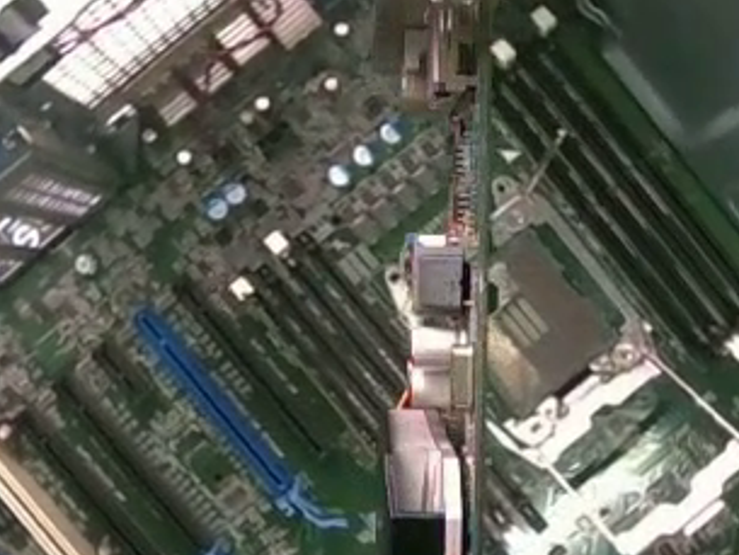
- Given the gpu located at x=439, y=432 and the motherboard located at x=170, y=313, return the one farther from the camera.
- The motherboard
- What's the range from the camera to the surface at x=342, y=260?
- About 38.3 centimeters
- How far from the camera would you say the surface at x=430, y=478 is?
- About 13.9 centimeters
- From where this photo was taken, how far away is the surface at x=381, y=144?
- About 38.3 centimeters
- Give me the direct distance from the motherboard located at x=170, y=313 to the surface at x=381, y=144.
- About 10.8 centimeters
